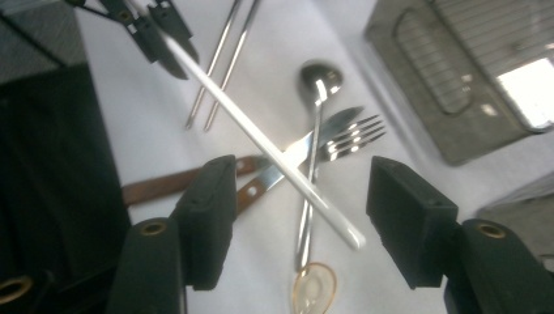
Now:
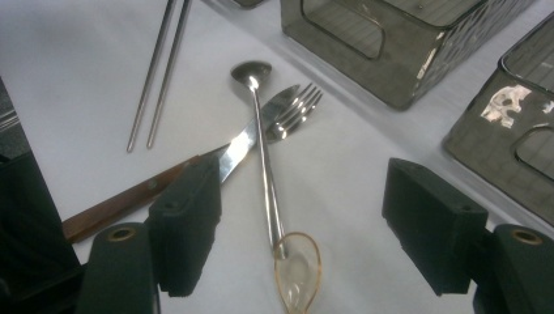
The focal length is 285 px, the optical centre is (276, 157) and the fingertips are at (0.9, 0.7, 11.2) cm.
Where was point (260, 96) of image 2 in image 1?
[324, 109]
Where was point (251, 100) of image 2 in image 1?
[313, 108]
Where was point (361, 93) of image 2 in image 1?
[421, 134]
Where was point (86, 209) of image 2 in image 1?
[145, 180]
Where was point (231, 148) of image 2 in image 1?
[285, 155]
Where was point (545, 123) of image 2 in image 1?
out of view
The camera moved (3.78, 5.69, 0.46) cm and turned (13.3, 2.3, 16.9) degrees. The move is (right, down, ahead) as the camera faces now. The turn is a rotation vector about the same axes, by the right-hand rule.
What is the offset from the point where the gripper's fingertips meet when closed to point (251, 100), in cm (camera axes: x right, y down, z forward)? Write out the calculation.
In image 1: (313, 108)
Lens distortion: small
Corrected for the turn = (313, 108) rotated by (-13.3, -2.3, -16.9) degrees = (295, 167)
Parallax in y = 167 − 100 = 67 px
Pixels from centre = 167 − 157 = 10 px
Depth = (focal length × move down − pixels from centre × move ahead) ÷ parallax = (285 × 5.69 − 10 × 0.46) ÷ 67 = (1621.65 − 4.6) ÷ 67 = 1617.05 ÷ 67 = 24.1 cm
Right of the camera = (x − centre x) × depth ÷ focal length = (251 − 276) × 24.1 ÷ 285 = -2.1 cm
Down from the camera = (y − centre y) × depth ÷ focal length = (100 − 157) × 24.1 ÷ 285 = -4.8 cm
From the fingertips = (right, down, depth) − fingertips = (-2.1, -4.8, 24.1) − (0.9, 0.7, 11.2) = (-3.0, -5.5, 12.9) cm
Would the fingertips close on that exact spot? no
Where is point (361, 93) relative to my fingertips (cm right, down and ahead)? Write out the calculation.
In image 1: (421, 134)
Lens distortion: small
Corrected for the turn = (421, 134) rotated by (-13.3, -2.3, -16.9) degrees = (403, 161)
Parallax in y = 161 − 93 = 68 px
Pixels from centre = 161 − 157 = 4 px
Depth = (focal length × move down − pixels from centre × move ahead) ÷ parallax = (285 × 5.69 − 4 × 0.46) ÷ 68 = (1621.65 − 1.84) ÷ 68 = 1619.81 ÷ 68 = 23.8 cm
Right of the camera = (x − centre x) × depth ÷ focal length = (361 − 276) × 23.8 ÷ 285 = 7.1 cm
Down from the camera = (y − centre y) × depth ÷ focal length = (93 − 157) × 23.8 ÷ 285 = -5.3 cm
From the fingertips = (right, down, depth) − fingertips = (7.1, -5.3, 23.8) − (0.9, 0.7, 11.2) = (6.2, -6.0, 12.6) cm
Would the fingertips close on that exact spot? no
